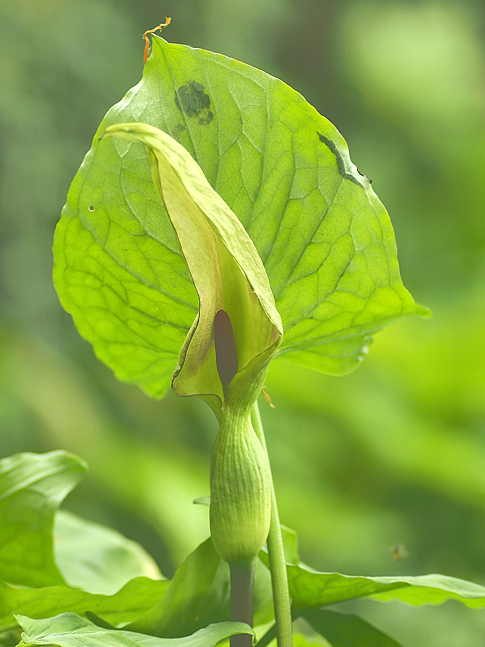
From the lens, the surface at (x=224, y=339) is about 27.0 cm away.
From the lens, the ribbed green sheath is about 26.5 cm away.
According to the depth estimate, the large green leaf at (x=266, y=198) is 29.6 cm from the camera.
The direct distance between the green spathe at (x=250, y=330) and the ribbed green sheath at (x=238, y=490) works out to 4.7 cm.
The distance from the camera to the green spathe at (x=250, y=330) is 26.2 cm.
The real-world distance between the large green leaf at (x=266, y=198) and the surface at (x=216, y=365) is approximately 6.0 cm.
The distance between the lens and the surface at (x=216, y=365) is 27.3 cm.
